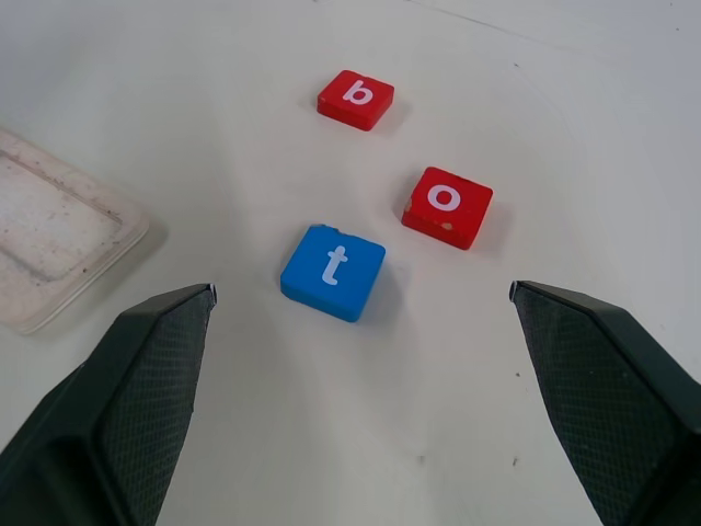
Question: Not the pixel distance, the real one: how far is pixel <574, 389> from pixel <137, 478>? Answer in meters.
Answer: 0.074 m.

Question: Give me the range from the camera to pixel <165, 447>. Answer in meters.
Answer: 0.074 m.

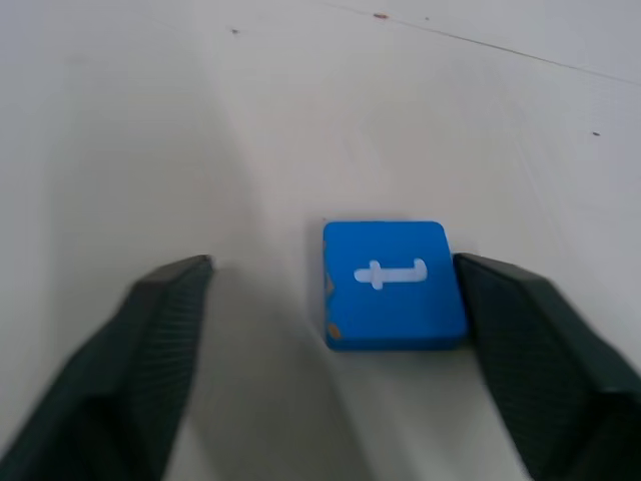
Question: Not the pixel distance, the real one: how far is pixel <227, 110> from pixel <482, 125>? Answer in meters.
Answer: 0.087 m.

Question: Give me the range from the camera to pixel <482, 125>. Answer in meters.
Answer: 0.135 m.

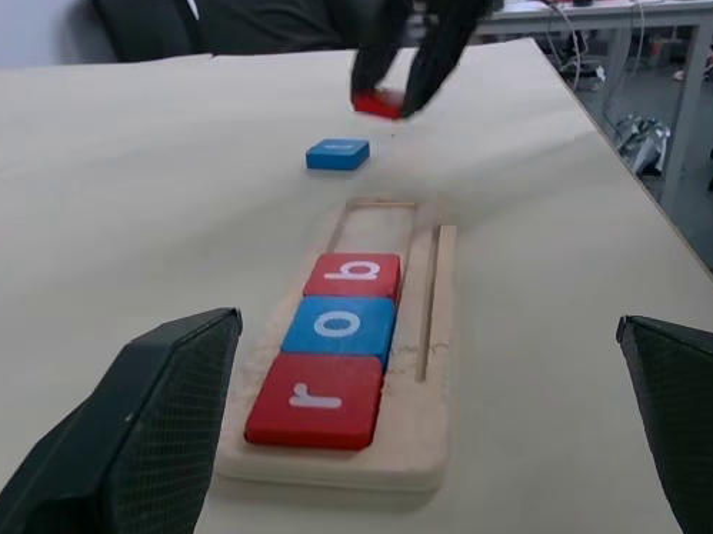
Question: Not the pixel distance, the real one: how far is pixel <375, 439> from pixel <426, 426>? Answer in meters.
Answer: 0.013 m.

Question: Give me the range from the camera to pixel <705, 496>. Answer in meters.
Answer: 0.070 m.

